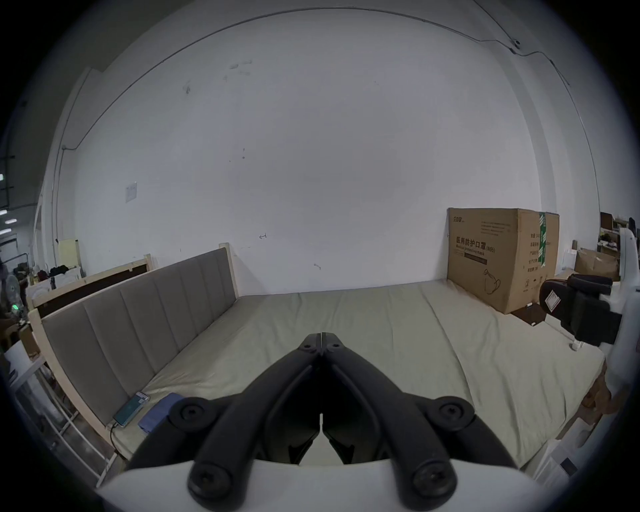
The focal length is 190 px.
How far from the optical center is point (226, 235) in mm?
1190

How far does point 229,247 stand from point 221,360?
2.659ft

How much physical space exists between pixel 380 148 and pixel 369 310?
971 mm

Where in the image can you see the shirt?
(156,414)

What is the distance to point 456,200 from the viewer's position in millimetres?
1069

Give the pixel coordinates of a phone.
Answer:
(131,408)

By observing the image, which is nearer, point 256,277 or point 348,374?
point 348,374

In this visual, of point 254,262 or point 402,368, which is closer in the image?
point 402,368

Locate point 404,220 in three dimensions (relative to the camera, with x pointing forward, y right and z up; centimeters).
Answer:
(112.4, 54.1, 23.4)

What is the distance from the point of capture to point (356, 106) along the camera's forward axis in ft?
3.22

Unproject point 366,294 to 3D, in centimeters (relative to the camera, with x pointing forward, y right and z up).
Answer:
(108.1, 27.2, -22.3)

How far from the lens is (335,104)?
3.229 ft

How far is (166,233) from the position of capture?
1.21 metres

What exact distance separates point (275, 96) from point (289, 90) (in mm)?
111

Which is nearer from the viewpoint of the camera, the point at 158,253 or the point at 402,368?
the point at 402,368

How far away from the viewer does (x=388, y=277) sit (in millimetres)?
1199

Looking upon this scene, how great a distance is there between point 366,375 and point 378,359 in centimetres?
58.8

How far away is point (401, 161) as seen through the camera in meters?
1.04

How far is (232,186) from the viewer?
1124 millimetres
